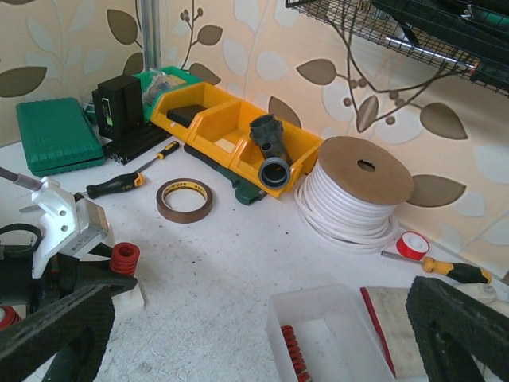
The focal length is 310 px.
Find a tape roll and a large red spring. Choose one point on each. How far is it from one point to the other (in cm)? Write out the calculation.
Tape roll: pixel (177, 216), depth ≈ 52.3 cm
Large red spring: pixel (122, 263), depth ≈ 36.5 cm
Gap across the image ≈ 4.9 cm
Depth gap = 52.3 − 36.5 = 15.8 cm
Total distance = √(gap across the image² + depth gap²) = √(4.9² + 15.8²) = 16.5 cm
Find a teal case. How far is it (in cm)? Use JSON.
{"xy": [59, 139], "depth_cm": 57.1}
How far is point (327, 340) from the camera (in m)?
0.415
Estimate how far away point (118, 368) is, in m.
0.352
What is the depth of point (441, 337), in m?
0.081
